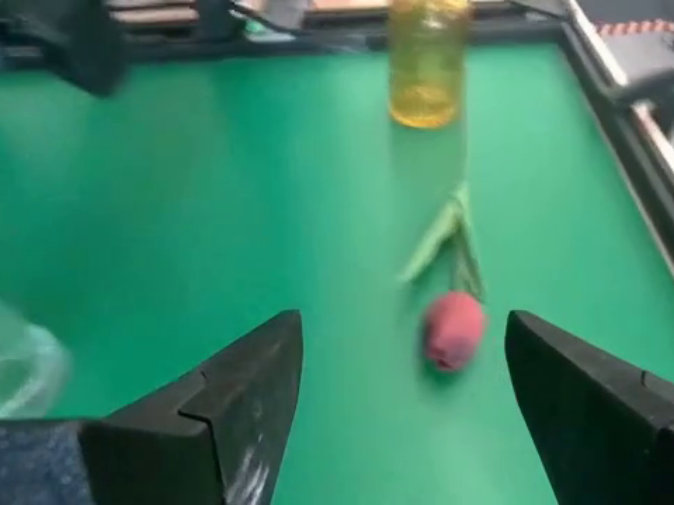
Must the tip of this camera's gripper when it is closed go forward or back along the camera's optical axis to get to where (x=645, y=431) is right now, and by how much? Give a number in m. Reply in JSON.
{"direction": "back", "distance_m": 0.051}

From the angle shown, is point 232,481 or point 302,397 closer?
point 232,481

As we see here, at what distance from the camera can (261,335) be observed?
8.9 cm

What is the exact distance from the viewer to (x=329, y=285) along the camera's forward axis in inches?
11.72

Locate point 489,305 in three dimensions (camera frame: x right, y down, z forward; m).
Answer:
(0.094, 0.032, 0.274)

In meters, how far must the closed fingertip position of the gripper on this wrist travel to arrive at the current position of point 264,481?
0.046

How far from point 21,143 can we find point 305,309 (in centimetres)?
34.7

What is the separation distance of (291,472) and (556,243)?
220 mm

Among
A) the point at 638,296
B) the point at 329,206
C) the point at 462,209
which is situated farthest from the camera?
the point at 329,206

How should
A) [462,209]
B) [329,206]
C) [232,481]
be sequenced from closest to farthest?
[232,481] → [462,209] → [329,206]

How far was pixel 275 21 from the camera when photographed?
501mm

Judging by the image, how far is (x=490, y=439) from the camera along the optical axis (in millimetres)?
224

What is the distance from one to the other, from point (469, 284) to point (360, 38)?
0.332m

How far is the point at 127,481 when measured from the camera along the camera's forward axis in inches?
1.66

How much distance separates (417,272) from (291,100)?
245 mm

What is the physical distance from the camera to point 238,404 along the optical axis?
0.066 m

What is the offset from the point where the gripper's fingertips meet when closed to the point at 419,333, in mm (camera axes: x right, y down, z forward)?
(32, 29, 160)

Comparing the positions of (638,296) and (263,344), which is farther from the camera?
(638,296)

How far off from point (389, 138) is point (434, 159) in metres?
0.048

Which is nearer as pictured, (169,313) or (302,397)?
(302,397)

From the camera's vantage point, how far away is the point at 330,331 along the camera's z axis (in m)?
0.275

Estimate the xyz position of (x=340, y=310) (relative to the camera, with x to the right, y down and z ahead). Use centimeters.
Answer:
(0.3, 3.6, 28.4)

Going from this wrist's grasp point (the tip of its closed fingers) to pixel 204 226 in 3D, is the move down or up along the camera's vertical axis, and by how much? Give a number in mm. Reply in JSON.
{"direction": "up", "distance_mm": 39}

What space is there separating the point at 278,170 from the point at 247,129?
7.0 cm

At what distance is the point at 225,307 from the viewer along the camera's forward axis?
0.295 m

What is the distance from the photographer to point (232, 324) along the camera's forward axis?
0.287m

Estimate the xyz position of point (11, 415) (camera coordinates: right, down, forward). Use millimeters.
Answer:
(-167, 84, 242)
